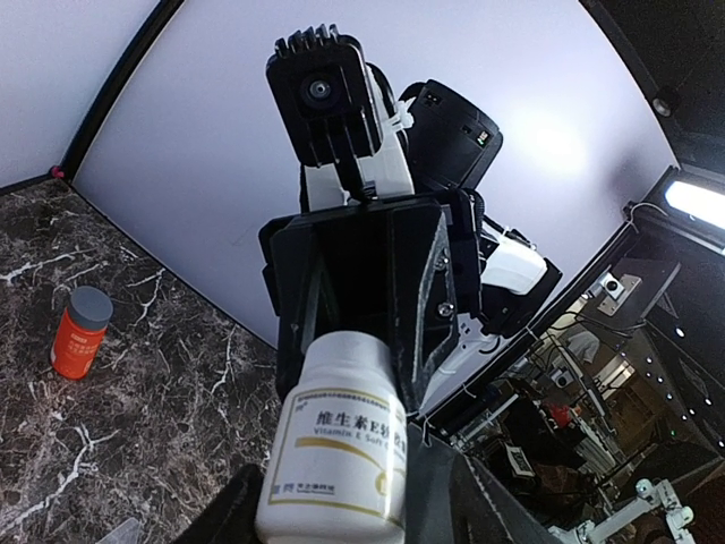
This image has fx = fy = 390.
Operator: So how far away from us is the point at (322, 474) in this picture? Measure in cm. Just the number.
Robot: 7.2
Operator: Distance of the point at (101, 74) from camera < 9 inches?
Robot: No.
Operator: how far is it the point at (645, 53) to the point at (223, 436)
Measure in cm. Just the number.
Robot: 288.9
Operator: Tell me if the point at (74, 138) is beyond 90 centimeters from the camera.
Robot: No.
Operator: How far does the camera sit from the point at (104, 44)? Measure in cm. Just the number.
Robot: 49.7
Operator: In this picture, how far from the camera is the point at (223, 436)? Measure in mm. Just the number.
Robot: 487
